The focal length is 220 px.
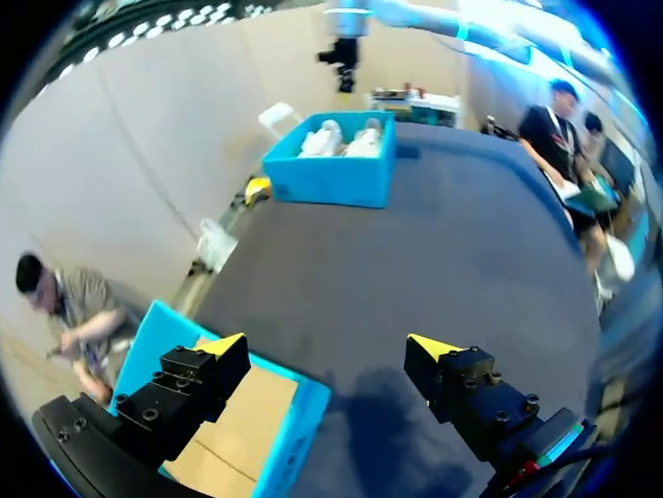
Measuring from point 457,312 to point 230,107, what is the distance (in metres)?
2.259

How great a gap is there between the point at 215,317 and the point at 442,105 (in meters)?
1.885

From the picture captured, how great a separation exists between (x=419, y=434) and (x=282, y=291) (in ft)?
1.181

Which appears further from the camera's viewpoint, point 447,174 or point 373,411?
point 447,174

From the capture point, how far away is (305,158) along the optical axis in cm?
47.0

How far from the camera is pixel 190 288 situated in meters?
1.471

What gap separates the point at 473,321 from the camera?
1.034ft

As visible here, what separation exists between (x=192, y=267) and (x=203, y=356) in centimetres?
176.6

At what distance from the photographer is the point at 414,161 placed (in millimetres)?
650

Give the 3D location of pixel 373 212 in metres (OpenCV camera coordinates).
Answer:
(0.102, -0.087, 0.523)

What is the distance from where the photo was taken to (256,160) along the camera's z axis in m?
2.192

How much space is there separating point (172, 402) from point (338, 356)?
0.317m

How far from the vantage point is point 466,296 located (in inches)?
13.68

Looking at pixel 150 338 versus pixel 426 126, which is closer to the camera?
pixel 150 338

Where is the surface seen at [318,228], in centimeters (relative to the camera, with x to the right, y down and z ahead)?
(-3.1, -4.8, 51.9)

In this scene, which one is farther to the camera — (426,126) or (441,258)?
(426,126)

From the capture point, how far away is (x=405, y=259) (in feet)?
1.387

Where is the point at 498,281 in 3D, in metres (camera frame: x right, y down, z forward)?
(0.335, 0.063, 0.348)

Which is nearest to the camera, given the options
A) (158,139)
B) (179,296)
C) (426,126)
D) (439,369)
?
(439,369)

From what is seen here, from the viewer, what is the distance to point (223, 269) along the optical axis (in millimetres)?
490

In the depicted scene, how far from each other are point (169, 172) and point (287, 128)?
1649 mm

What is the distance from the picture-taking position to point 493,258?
1.255ft

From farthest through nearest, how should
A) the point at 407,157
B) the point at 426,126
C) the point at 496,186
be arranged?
the point at 426,126 → the point at 407,157 → the point at 496,186
